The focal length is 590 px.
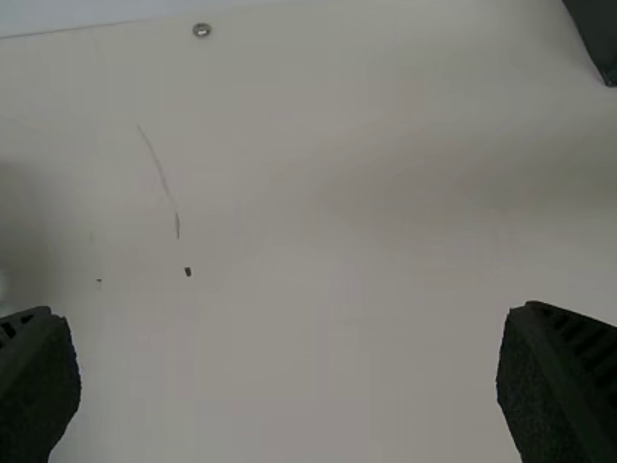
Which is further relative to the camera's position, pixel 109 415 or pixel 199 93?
pixel 199 93

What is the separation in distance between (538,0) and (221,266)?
0.362 meters

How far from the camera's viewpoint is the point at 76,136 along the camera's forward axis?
0.435 meters

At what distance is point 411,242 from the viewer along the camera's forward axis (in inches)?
16.09

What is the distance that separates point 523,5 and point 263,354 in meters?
0.374

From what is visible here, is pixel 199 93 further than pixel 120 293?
Yes

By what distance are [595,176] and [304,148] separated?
0.729 ft

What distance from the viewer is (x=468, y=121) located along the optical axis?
0.455 m

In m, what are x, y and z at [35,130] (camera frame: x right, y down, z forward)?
(-0.199, -0.073, 0.436)

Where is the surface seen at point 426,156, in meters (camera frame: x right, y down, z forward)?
(0.089, -0.056, 0.440)

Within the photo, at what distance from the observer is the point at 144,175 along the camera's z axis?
423 millimetres

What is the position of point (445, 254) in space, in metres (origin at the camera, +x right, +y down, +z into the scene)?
(0.096, 0.016, 0.406)

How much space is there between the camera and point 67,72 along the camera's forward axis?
1.504 ft

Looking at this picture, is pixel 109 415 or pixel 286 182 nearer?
pixel 109 415

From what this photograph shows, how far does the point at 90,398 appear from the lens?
0.356 meters

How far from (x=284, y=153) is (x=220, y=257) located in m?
0.094

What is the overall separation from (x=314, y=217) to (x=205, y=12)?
7.99 inches

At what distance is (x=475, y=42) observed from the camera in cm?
48.8

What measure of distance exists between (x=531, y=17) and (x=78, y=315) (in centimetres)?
43.3

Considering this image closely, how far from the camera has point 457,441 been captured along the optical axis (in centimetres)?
35.2

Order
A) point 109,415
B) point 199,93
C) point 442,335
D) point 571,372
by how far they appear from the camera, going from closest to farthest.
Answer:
point 571,372 < point 109,415 < point 442,335 < point 199,93

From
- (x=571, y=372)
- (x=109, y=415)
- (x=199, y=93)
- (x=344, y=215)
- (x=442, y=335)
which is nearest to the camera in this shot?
(x=571, y=372)

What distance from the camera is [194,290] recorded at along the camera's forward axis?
388mm
